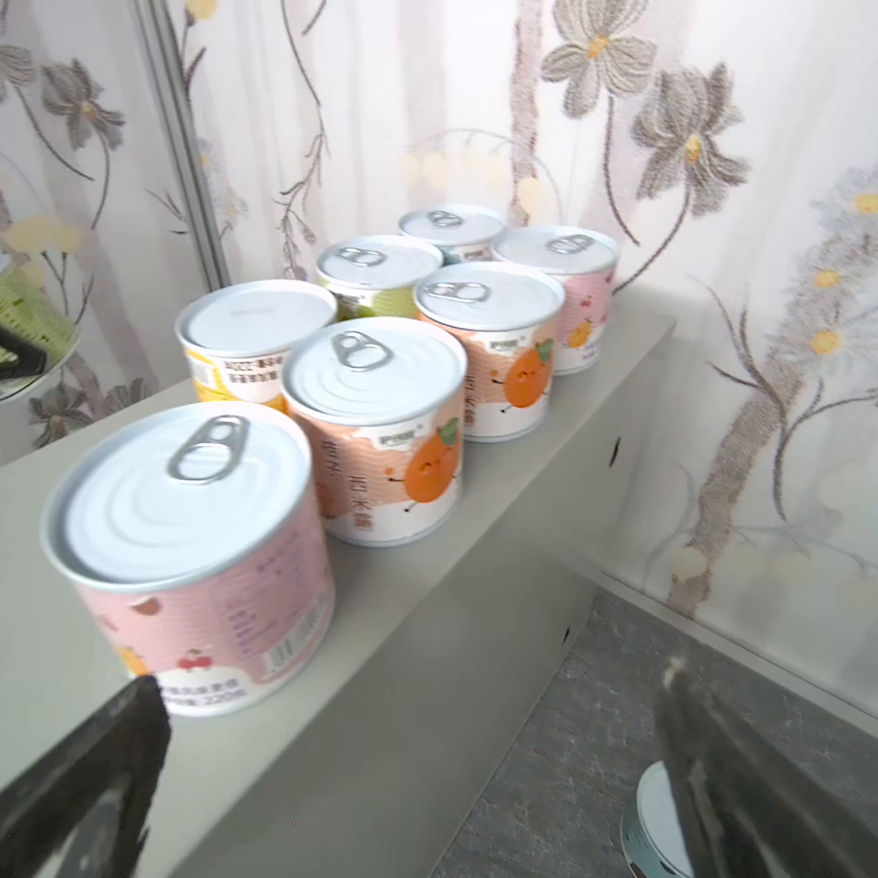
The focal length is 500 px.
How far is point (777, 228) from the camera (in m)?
0.390
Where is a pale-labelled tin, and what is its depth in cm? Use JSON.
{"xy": [373, 376], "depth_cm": 19.8}
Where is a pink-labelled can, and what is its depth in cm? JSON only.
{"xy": [183, 538], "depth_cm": 13.7}
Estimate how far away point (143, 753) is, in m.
0.090
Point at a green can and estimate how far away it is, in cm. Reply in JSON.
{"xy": [373, 269], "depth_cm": 28.5}
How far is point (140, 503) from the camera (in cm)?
14.7
